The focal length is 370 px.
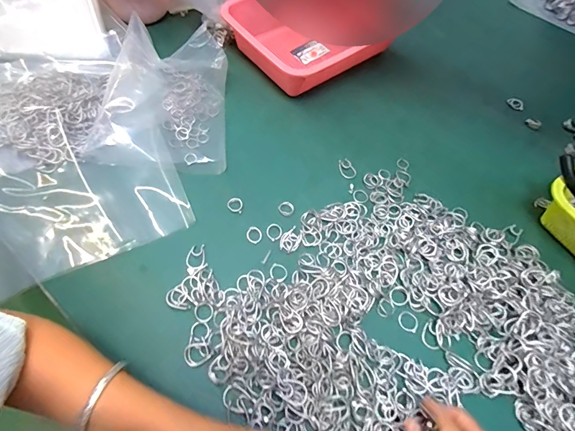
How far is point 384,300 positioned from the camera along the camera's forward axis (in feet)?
1.547

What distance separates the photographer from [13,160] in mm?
483

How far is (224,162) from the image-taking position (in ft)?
1.737

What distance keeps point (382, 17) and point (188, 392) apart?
27.57 inches

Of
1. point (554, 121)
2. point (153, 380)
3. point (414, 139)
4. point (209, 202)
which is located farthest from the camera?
point (554, 121)

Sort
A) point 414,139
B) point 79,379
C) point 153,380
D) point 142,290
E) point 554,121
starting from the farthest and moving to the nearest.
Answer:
1. point 554,121
2. point 414,139
3. point 142,290
4. point 153,380
5. point 79,379

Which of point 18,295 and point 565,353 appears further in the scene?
point 565,353

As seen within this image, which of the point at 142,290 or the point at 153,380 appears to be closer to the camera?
the point at 153,380

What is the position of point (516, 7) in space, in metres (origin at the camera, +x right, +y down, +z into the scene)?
(0.507, -0.468, 0.858)

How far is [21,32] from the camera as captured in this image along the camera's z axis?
580 millimetres

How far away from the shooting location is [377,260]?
489 mm

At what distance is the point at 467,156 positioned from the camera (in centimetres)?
60.8

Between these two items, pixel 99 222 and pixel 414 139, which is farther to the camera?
pixel 414 139

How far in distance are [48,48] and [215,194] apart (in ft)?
1.354

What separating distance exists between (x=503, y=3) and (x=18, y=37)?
3.316ft

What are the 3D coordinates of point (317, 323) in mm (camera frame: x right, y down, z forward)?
(32, 120, 434)

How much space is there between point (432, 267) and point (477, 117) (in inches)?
12.12

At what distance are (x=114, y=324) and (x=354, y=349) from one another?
0.895 ft

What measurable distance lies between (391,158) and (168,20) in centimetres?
50.5

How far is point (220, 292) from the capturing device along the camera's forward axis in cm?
44.6

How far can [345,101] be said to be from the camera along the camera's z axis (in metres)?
0.635

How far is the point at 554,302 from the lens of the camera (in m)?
0.489

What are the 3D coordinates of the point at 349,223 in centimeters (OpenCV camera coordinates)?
(8.0, 0.9, 51.4)
